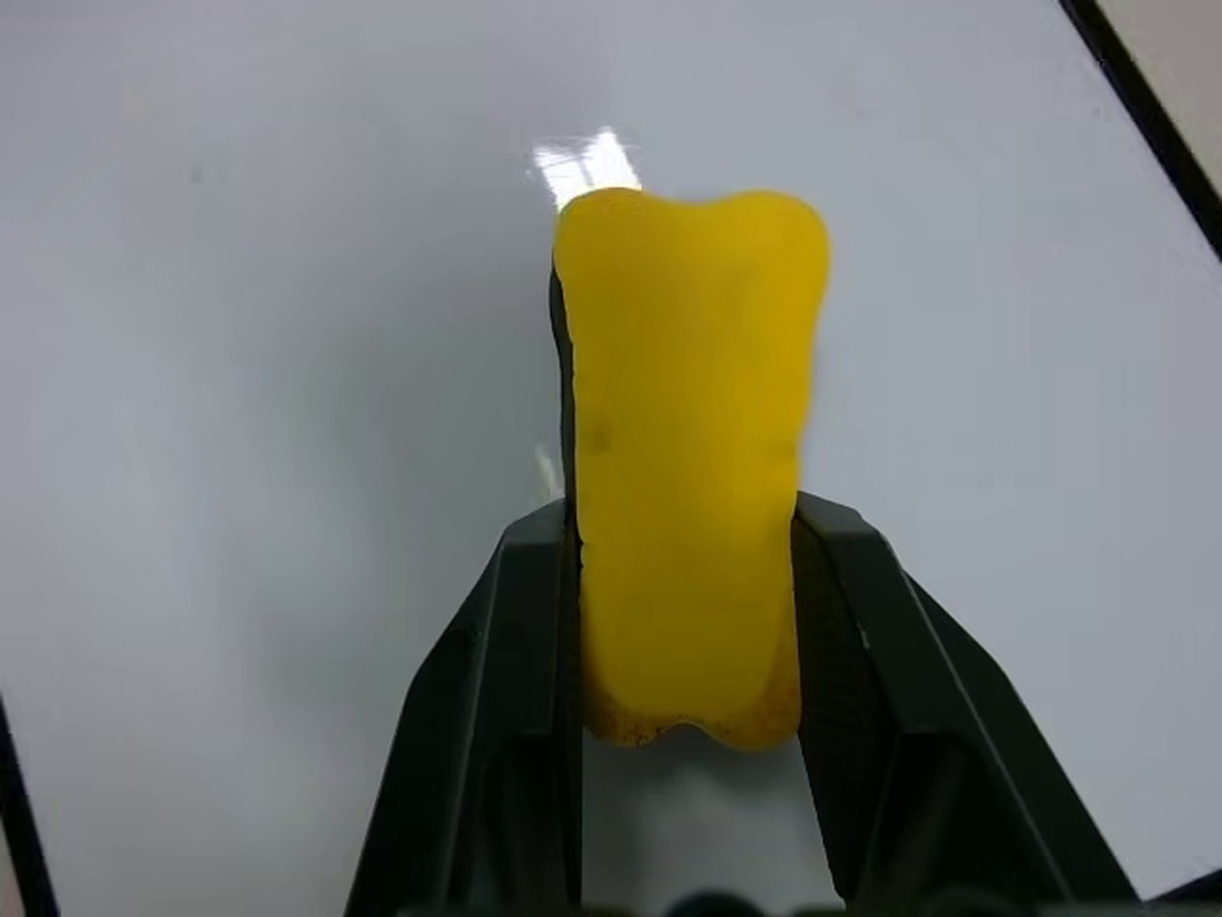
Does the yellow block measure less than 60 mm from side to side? Yep.
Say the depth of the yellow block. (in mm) 91 mm.
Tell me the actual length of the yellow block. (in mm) 61 mm.
